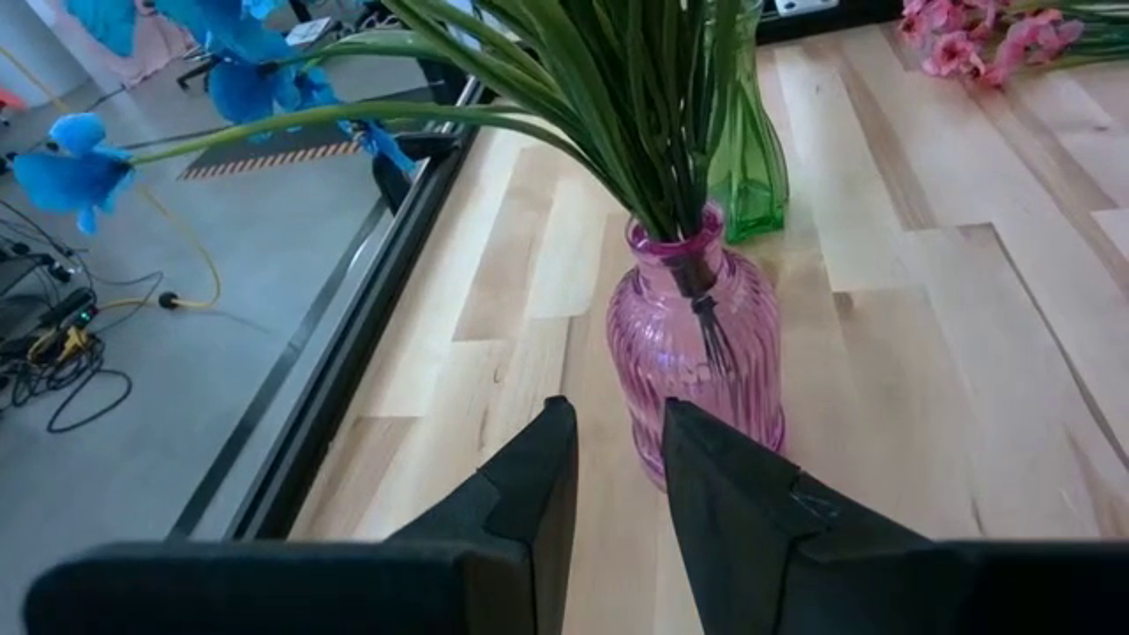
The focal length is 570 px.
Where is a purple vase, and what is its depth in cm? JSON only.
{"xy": [692, 309], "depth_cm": 18.7}
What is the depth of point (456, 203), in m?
0.460
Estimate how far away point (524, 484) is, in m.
0.071
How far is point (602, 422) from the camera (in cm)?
28.3
